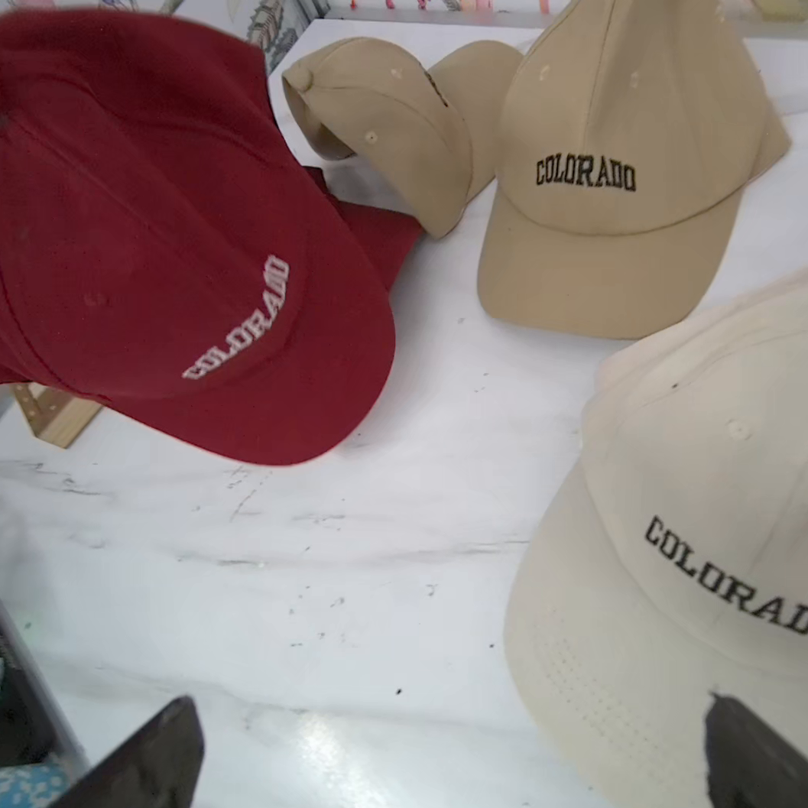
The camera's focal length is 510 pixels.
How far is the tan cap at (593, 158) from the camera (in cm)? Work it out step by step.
True size ≈ 17.0 cm
Opposite edges: (500, 145), (748, 182)
Apparent size = √((748 - 500)² + (182 - 145)²) = 251 px
Depth = focal length · true size / apparent size = 510 · 17.0 / 251 = 34.5 cm
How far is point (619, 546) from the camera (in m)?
0.256
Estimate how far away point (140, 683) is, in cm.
37.6
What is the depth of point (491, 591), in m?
0.309
